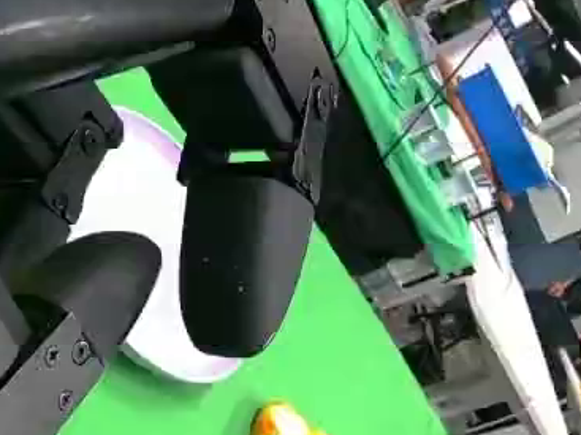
Would you say the spot at column 170, row 130 is behind the spot at column 227, row 399, depth-wise, from the camera's view? Yes or no?

yes

The spot at column 136, row 217 is how far from the camera? No need to be exact.

0.41 meters

How long would a straight line from the spot at column 100, row 415 to the spot at column 225, row 416 be? No need to be exact.

0.12 meters

Depth of the spot at column 225, row 416 from the viewer? No need to be exact.

0.42 meters

For this image, determine the depth of the spot at column 135, row 353. No need to be exact.

0.34 meters

